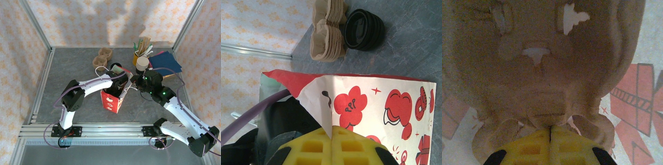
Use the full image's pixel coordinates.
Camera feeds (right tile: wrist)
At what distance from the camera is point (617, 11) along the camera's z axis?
2.66 inches

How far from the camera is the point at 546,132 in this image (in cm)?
8.0

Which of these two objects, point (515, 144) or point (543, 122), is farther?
point (543, 122)

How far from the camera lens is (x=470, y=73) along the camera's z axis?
7.9 centimetres

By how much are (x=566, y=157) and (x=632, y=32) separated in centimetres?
7.0

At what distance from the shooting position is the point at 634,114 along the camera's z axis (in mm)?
148

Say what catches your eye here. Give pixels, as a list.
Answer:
- carrier [546, 68]

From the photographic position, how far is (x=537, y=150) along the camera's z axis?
68 mm

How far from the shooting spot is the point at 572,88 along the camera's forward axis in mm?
92

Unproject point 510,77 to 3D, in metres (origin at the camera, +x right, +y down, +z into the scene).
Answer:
(-0.026, -0.003, 0.087)

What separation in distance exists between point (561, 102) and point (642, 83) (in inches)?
3.56

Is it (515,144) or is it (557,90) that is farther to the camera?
(557,90)

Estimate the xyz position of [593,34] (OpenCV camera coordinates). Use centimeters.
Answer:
(2.4, -2.8, 7.8)

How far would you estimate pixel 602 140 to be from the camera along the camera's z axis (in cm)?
11.2

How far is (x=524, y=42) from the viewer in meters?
0.082

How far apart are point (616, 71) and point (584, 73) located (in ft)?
0.063

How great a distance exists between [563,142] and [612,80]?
0.046 metres
